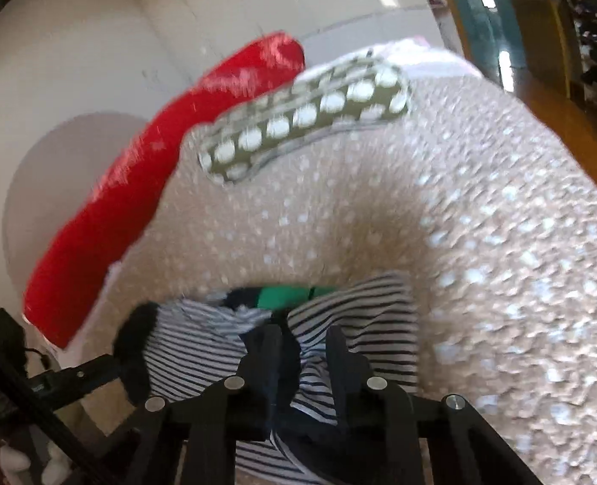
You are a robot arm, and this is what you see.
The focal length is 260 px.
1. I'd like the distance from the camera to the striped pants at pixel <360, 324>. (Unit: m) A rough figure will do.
0.16 meters or so.
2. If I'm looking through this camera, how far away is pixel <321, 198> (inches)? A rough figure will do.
12 inches or so.
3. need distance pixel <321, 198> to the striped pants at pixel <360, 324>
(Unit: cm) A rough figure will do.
Estimated: 19 centimeters.
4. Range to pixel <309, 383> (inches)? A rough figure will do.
About 6 inches from the camera.
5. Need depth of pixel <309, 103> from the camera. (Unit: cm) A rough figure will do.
38 centimeters or so.
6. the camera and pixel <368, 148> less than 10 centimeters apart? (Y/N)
N.
